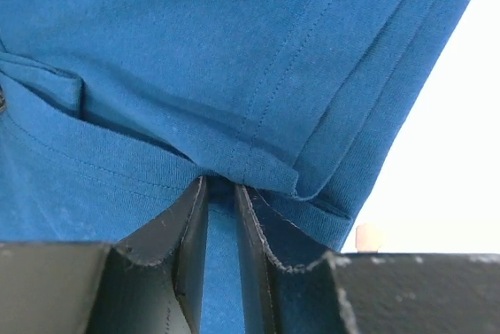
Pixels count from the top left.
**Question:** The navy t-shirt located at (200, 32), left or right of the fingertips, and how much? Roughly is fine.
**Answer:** 7 millimeters to the left.

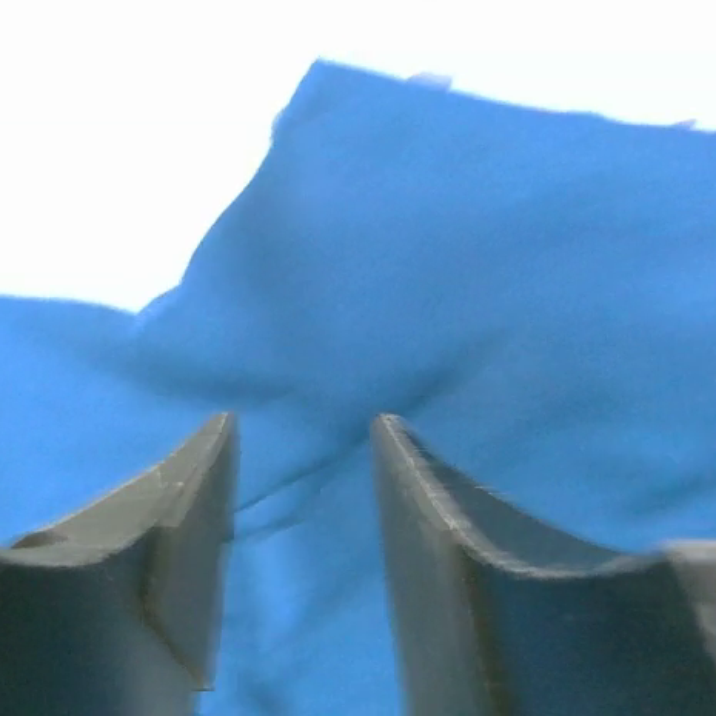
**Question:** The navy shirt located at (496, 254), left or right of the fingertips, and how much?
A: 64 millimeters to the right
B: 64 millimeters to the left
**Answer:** A

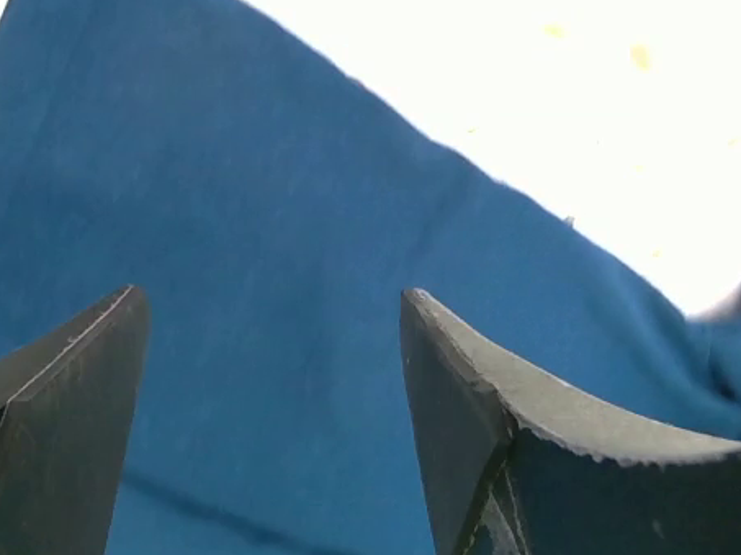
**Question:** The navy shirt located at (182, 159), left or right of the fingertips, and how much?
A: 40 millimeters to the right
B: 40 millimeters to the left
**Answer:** B

